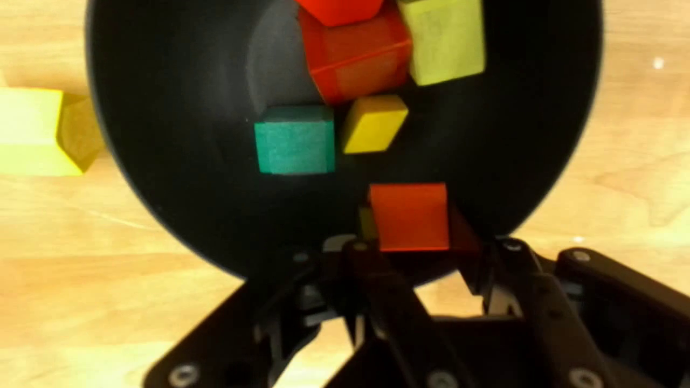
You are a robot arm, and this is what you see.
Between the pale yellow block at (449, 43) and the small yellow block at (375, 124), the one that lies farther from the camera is the small yellow block.
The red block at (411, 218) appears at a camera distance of sixteen centimetres.
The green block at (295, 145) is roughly three centimetres across.
